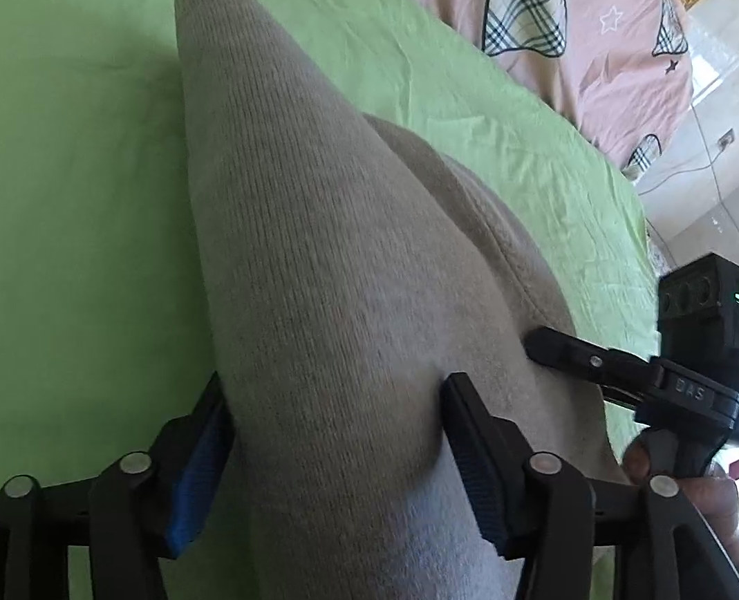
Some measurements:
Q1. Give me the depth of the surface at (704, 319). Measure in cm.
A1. 20.3

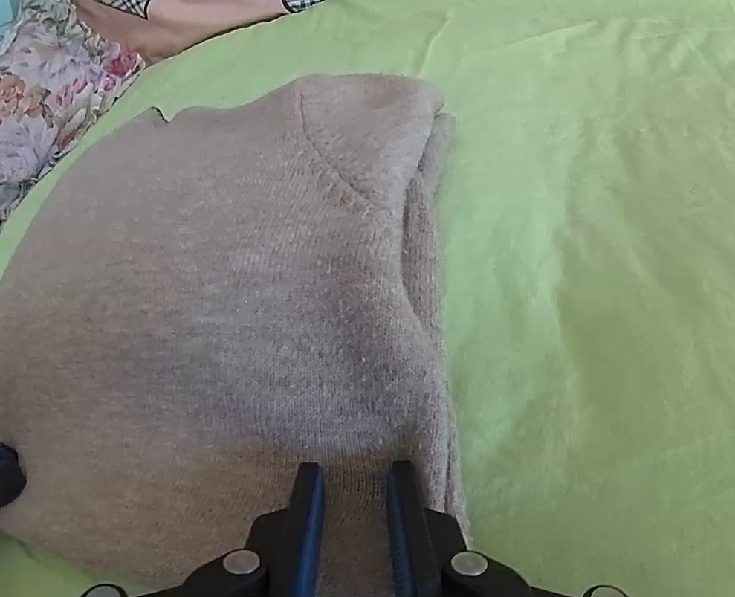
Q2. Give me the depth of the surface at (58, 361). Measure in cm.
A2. 15.1

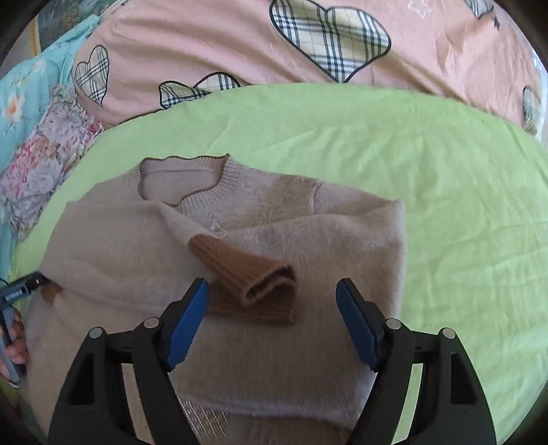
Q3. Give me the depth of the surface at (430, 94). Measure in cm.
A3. 25.2

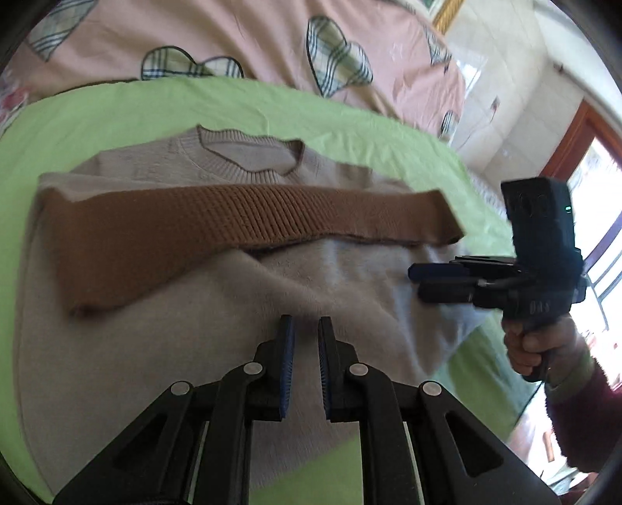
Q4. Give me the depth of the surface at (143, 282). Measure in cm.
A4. 12.0

